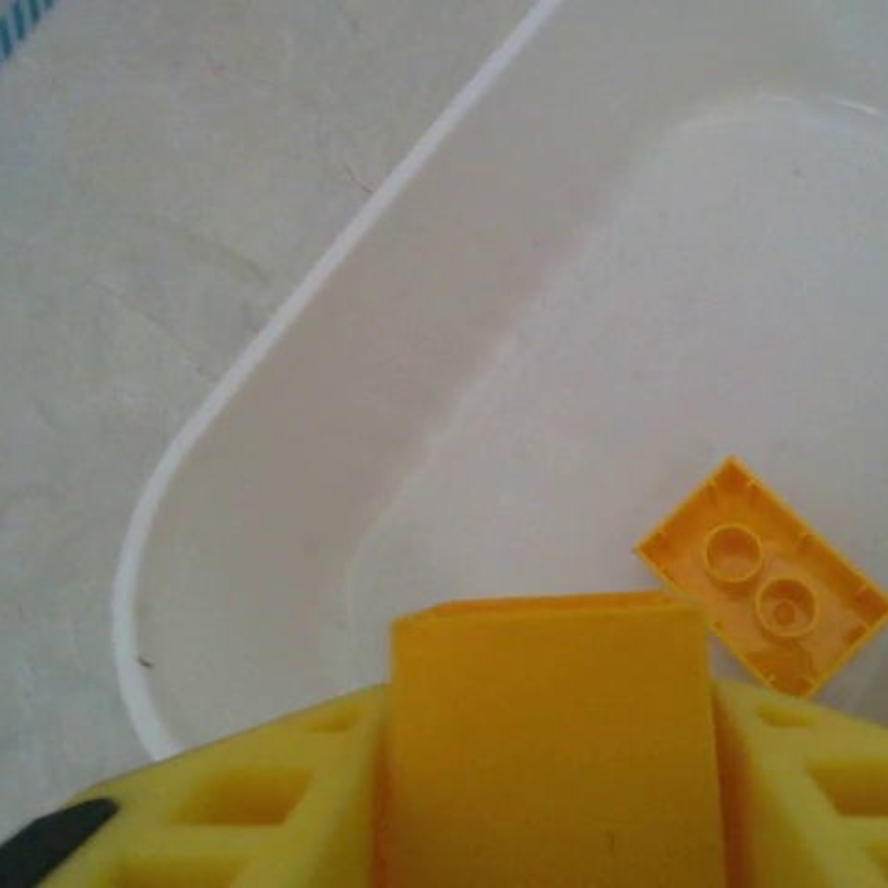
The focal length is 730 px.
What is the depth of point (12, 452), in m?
0.264
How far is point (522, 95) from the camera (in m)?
0.179
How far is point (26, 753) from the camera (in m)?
0.220
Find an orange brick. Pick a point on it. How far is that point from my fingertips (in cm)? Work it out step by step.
Where the fingertips would meet: at (557, 720), depth ≈ 9.3 cm
Orange brick: at (546, 731), depth ≈ 7.4 cm
Forward = object depth - fingertip depth = 7.4 - 9.3 = -1.9 cm
Right of the fingertips ≈ -0.1 cm
Down from the fingertips ≈ -0.6 cm
Total distance = √(forward² + right² + down²) = √((-1.9)² + (-0.1)² + (-0.6)²) = 2.0 cm
